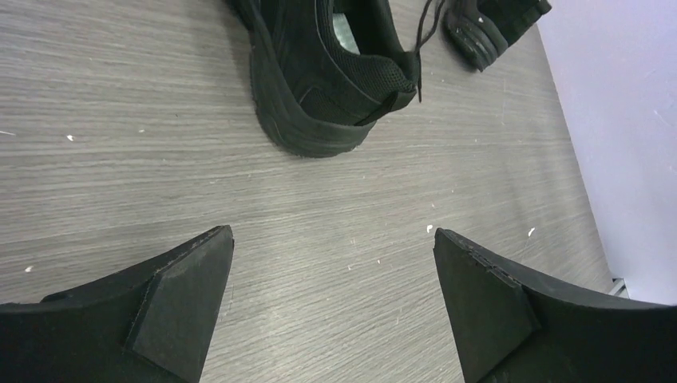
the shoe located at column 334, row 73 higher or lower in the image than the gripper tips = higher
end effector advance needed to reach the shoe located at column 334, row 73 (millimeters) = 107
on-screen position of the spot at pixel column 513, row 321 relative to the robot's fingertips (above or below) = below
